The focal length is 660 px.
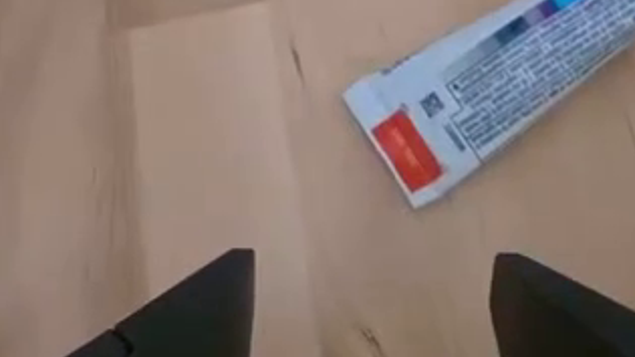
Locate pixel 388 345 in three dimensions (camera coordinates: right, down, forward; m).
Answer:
(0.017, 0.040, 0.159)

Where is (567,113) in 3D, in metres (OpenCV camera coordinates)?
(0.064, -0.017, 0.167)

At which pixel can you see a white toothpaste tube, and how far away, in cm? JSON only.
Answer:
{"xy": [533, 51], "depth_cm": 15.4}

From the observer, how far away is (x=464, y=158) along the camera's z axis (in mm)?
158

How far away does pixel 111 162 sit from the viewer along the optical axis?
0.176m

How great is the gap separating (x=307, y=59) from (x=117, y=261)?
7.3 cm

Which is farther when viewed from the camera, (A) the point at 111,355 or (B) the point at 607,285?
(B) the point at 607,285

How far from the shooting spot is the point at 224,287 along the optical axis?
8.9 cm

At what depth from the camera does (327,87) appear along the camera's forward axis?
0.572ft

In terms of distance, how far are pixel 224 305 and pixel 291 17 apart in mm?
112

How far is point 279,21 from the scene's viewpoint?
18.0 centimetres

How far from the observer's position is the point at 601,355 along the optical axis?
7.2 cm

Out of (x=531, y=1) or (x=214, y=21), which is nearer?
(x=531, y=1)

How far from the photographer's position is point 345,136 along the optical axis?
0.171 m

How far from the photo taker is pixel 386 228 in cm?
16.5

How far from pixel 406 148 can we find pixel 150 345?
103 millimetres

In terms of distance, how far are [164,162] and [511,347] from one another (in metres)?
0.108
